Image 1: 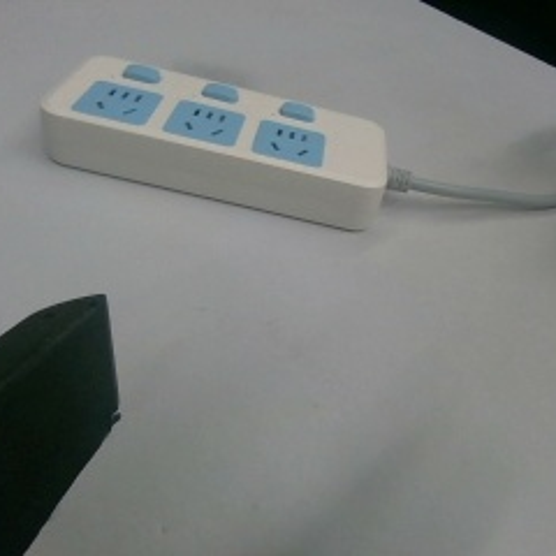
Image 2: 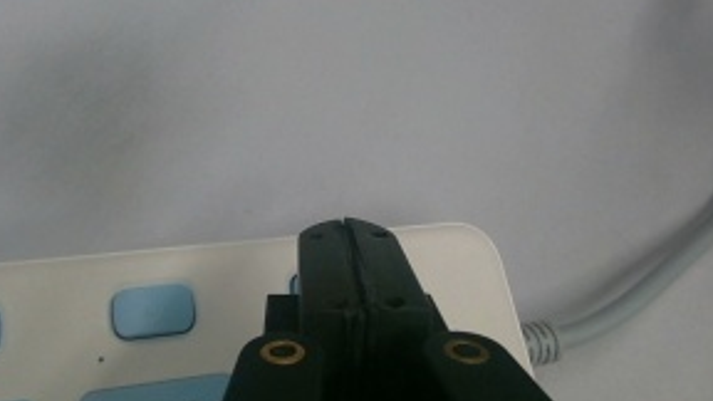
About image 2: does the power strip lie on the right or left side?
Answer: Left.
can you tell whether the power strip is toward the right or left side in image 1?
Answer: Left.
